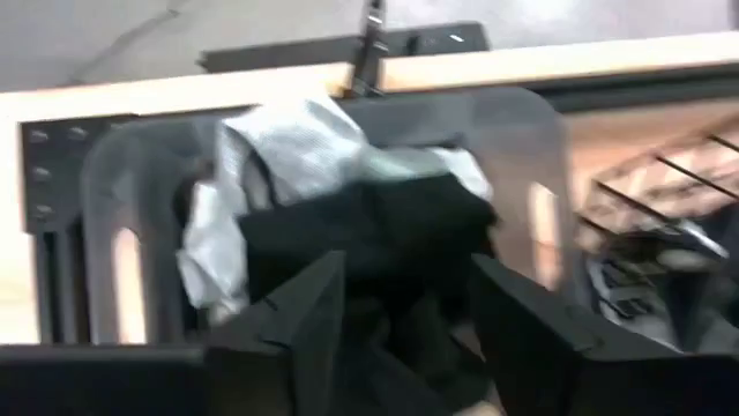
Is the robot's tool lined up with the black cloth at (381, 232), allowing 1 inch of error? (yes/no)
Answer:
Yes
